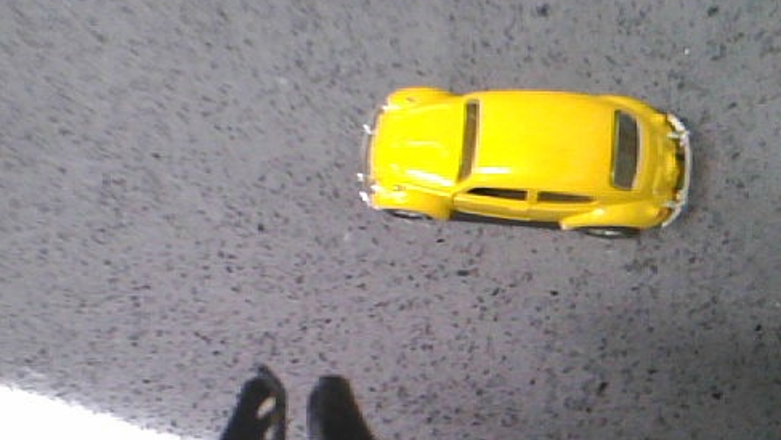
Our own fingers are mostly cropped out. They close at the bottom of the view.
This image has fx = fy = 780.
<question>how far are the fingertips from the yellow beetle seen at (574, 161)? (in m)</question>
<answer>about 0.175 m</answer>
